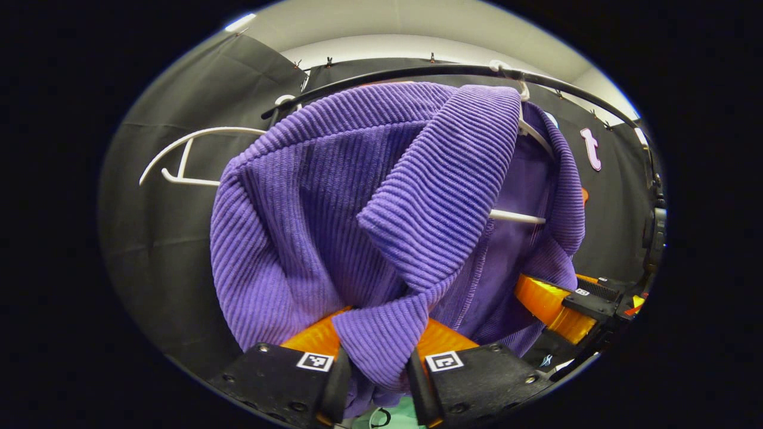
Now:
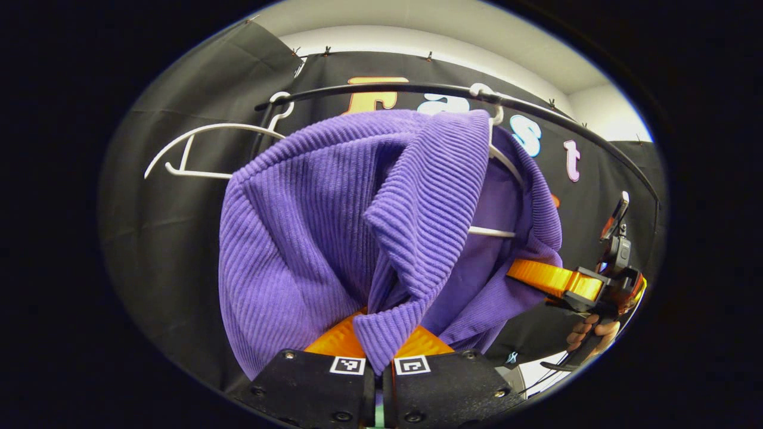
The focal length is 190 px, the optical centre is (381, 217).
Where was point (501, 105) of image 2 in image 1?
[524, 81]
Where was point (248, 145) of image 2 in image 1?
hidden
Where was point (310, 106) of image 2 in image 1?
hidden
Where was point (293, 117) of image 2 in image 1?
hidden
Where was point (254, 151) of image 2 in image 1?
hidden
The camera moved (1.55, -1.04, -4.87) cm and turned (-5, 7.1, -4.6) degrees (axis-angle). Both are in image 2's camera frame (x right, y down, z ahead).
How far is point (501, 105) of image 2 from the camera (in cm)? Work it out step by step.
In image 1: (524, 81)
Lens distortion: too large to triangulate
Depth ≈ 15.0 cm
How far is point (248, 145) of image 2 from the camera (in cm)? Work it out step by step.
In image 1: hidden, so can't triangulate
Depth ≈ 56.0 cm
